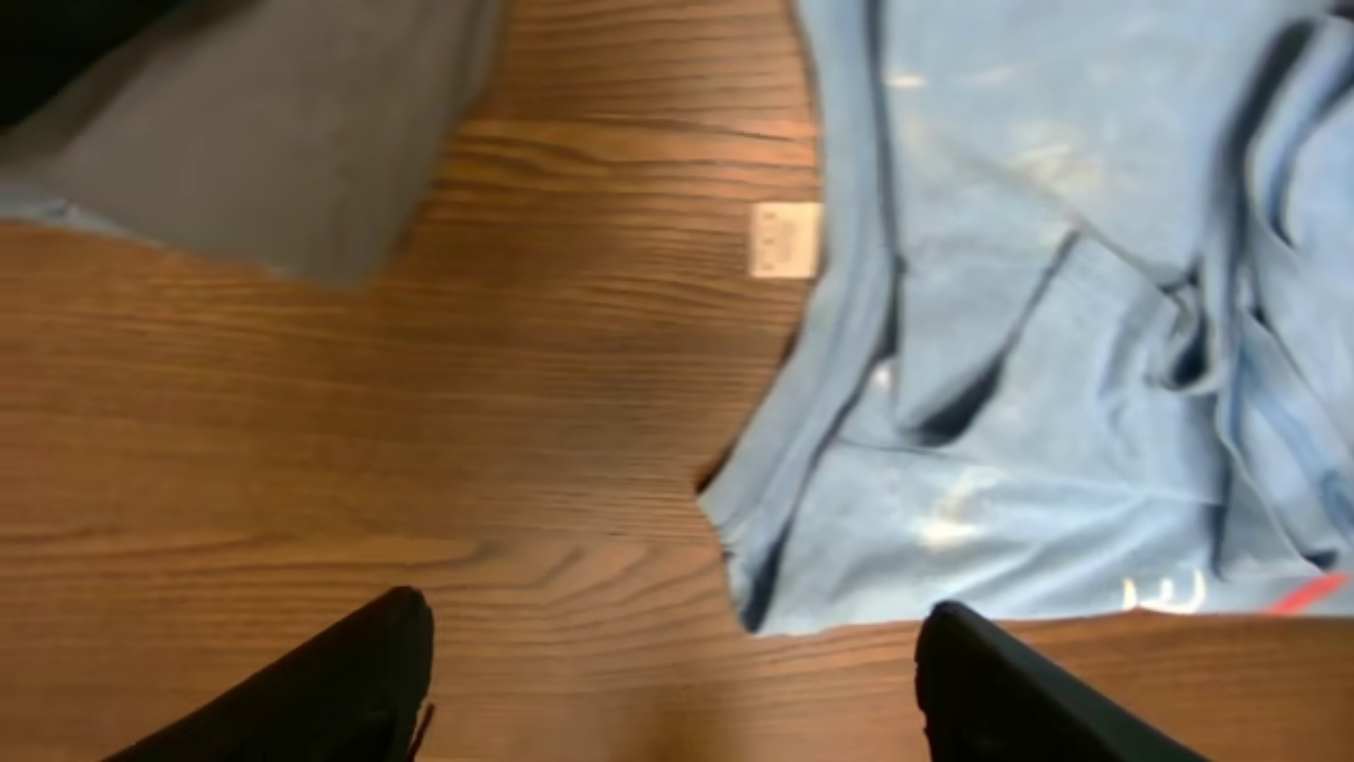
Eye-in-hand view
Judging by the image, how wide do you think the white tag seen at (788, 223) is? Reply in plain English.

In reality, the white tag seen at (788, 223) is 2.4 cm wide.

Let me know the depth of the white tag seen at (788, 223). Reply in plain English.

The distance from the camera to the white tag seen at (788, 223) is 23.7 cm.

